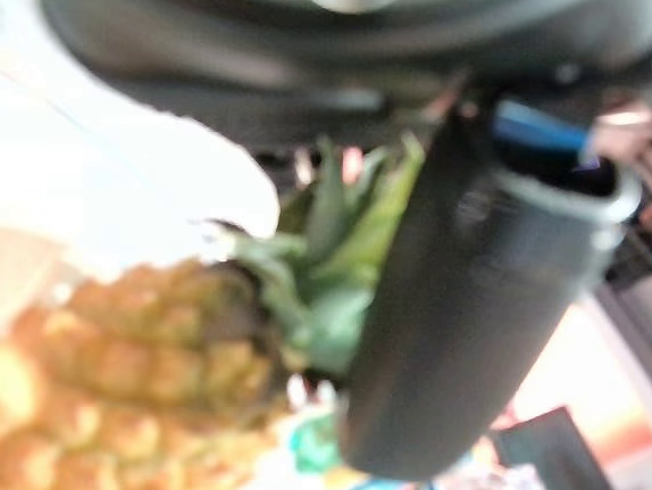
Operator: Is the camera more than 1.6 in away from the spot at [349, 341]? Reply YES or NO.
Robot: YES
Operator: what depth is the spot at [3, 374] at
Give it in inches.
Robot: 3.8 in
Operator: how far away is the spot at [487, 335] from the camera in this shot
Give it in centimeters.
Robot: 5.3 cm
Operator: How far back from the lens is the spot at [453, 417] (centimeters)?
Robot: 6.5 cm
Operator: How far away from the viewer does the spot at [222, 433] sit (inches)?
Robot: 4.0 in
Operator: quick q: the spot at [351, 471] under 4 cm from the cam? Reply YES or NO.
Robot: NO
